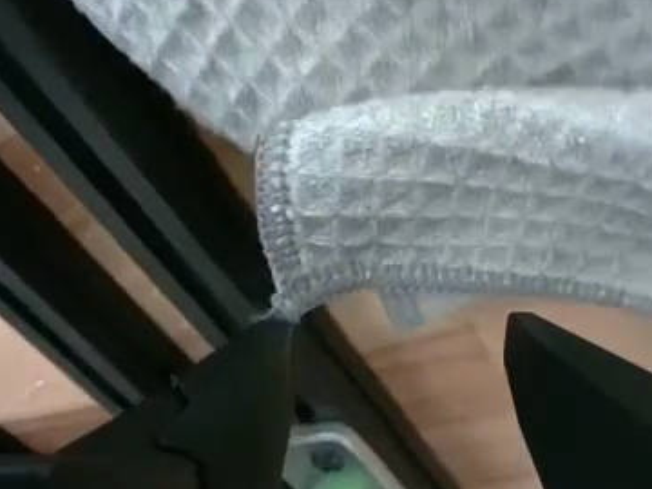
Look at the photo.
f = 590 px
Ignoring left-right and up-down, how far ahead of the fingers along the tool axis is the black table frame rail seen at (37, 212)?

4.6 cm

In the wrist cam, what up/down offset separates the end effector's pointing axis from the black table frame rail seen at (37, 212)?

0.9 cm up

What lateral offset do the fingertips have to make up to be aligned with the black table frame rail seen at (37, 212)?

9.1 cm left

